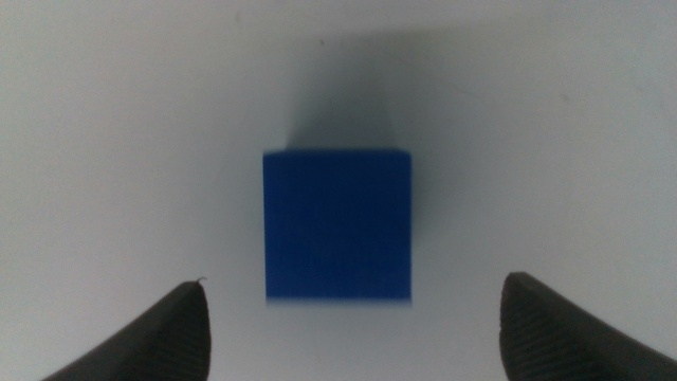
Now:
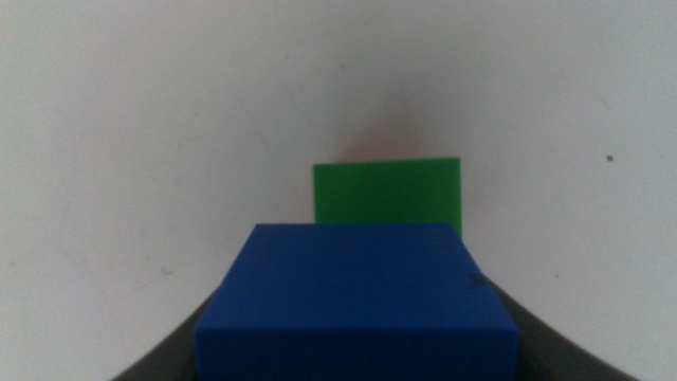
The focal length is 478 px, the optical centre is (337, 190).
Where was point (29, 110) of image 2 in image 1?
out of view
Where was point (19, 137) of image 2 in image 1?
out of view
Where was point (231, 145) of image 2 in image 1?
out of view
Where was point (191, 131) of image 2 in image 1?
out of view
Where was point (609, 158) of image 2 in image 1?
out of view
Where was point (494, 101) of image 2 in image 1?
out of view
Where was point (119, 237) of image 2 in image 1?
out of view
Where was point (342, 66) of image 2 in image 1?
out of view
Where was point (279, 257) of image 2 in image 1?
moved
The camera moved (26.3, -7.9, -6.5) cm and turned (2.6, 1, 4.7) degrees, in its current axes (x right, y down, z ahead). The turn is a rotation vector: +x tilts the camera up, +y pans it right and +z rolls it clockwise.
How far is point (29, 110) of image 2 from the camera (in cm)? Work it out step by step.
Same point in image 1: out of view, so can't triangulate
Estimated depth ~ 25.9 cm
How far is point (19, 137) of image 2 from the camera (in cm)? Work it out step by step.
Same point in image 1: out of view, so can't triangulate
Estimated depth ~ 26.0 cm
